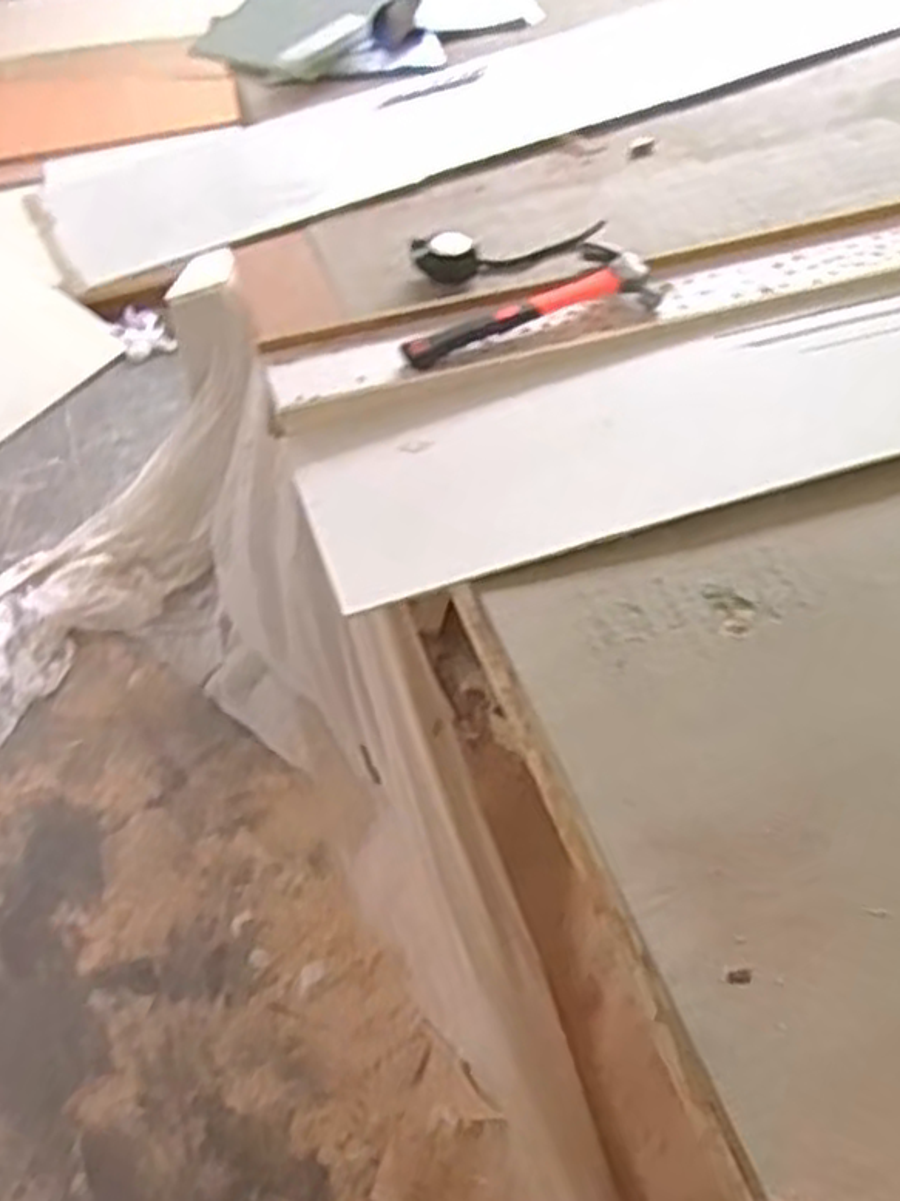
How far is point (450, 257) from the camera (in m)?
1.085
